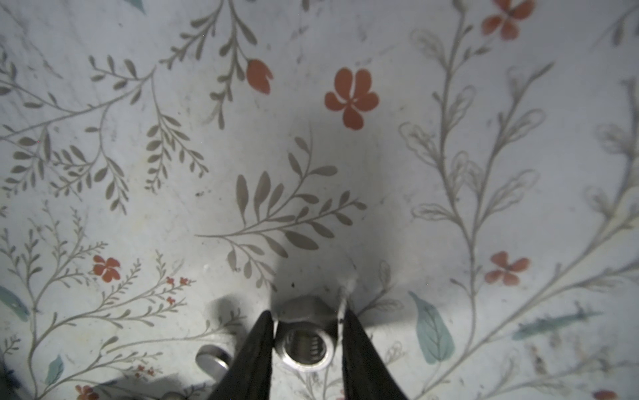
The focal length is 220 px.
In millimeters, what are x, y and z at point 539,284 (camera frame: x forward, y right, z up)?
(80, 83, -30)

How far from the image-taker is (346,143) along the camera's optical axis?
3.00 inches

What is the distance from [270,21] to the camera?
0.069m

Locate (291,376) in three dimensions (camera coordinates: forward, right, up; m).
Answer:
(0.107, -0.008, -0.081)

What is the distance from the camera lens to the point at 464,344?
9.1 centimetres

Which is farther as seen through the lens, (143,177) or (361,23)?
(143,177)

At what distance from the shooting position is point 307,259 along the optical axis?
90 mm

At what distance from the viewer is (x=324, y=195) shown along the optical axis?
82 mm

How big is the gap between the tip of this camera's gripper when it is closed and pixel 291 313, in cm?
1.0

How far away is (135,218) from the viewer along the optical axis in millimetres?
95

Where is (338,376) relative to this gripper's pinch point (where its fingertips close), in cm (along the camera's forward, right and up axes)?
(0.9, 1.5, -2.8)

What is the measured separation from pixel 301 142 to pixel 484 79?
0.058m

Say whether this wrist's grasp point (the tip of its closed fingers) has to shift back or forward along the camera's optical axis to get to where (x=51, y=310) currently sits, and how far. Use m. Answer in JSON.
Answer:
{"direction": "forward", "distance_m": 0.022}

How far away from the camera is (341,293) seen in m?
0.092

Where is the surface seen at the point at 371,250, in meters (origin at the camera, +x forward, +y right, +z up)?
(0.085, 0.024, -0.020)

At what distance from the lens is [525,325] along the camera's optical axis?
0.085 meters

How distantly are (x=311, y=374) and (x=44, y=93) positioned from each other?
15.5cm

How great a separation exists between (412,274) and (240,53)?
9.6 centimetres

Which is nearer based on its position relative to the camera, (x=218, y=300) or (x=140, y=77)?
(x=140, y=77)

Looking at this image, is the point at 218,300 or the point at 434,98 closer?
the point at 434,98

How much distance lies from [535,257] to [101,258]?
17.7 centimetres

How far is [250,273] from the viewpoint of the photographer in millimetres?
95

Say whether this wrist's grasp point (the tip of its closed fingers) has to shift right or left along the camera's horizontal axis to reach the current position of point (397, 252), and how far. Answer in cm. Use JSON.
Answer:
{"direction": "right", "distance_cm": 3.4}

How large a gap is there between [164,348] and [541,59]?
0.601 feet

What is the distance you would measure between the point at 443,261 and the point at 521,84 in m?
0.058
